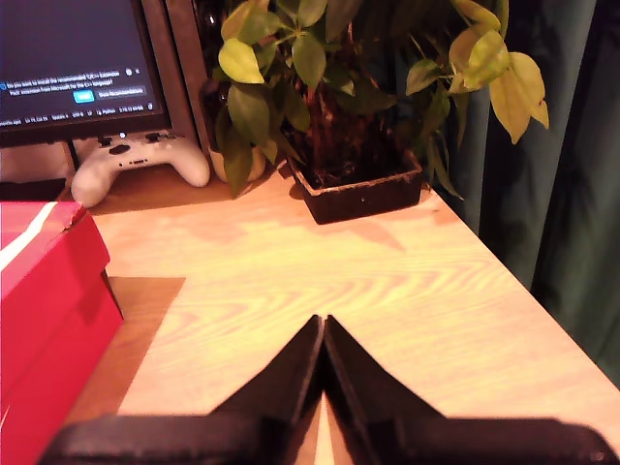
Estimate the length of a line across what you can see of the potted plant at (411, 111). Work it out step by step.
Real size ≈ 30.4 cm
Edges: (219, 111), (546, 111)
Size in pixels = 546 - 219 = 327 px
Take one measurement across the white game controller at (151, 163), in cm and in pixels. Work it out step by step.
Real size ≈ 14.8 cm
Edges: (73, 178), (202, 154)
Size in pixels = √((202 - 73)² + (178 - 154)²) = 131 px
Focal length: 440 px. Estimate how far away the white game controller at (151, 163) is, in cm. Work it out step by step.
Distance from the camera = focal length × real size / size in pixels = 440 × 14.8 / 131 = 49.7 cm
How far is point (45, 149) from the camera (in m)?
0.570
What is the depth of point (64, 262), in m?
0.278
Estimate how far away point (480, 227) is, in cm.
70.2
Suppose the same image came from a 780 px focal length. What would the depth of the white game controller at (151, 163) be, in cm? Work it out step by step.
Distance from the camera = focal length × real size / size in pixels = 780 × 14.8 / 131 = 88.1 cm
